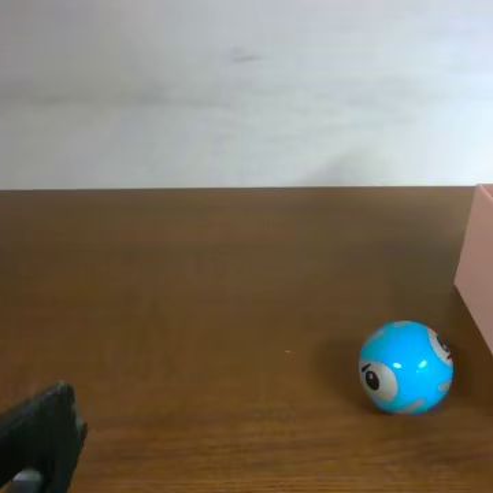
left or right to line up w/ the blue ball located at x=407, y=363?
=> Right.
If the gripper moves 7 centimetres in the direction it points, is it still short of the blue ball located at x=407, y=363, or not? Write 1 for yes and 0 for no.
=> 1
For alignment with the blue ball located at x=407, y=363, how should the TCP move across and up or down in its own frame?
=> Right 6.6 centimetres and down 10.6 centimetres.
